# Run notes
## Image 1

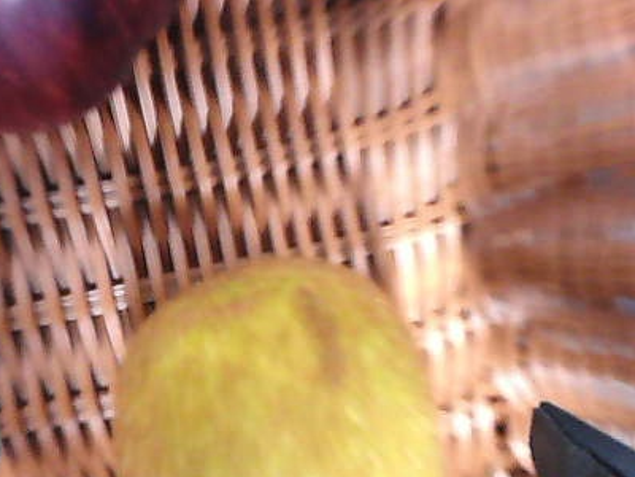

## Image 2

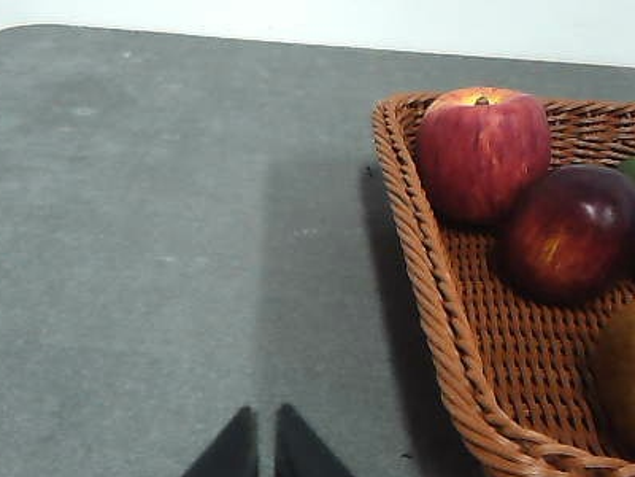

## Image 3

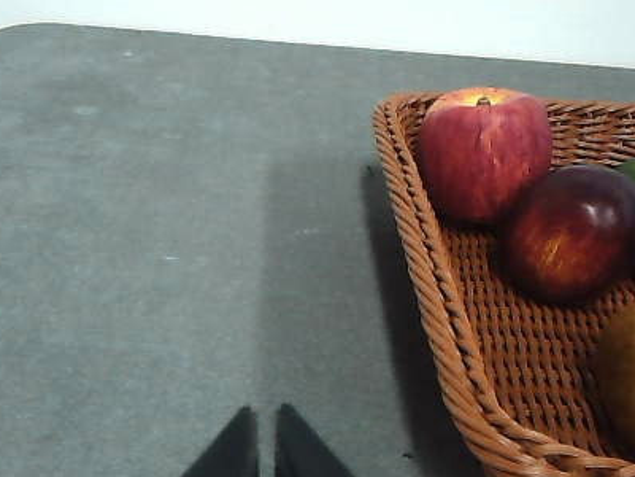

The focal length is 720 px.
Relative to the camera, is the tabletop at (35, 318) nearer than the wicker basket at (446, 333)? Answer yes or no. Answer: No
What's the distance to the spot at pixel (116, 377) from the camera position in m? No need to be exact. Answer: 0.29
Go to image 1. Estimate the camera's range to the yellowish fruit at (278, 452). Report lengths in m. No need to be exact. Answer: 0.11
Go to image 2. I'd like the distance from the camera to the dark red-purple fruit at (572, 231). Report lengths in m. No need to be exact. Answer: 0.32
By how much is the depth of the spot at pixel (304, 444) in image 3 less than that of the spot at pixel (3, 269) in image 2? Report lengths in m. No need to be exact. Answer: 0.24
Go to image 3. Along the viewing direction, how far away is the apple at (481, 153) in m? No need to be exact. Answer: 0.37
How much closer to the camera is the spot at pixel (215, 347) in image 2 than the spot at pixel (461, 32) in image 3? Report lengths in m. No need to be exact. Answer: 0.41
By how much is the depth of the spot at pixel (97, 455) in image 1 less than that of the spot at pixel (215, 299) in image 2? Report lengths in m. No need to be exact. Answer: 0.19
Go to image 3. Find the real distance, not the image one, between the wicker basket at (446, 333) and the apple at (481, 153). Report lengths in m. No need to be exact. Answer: 0.15
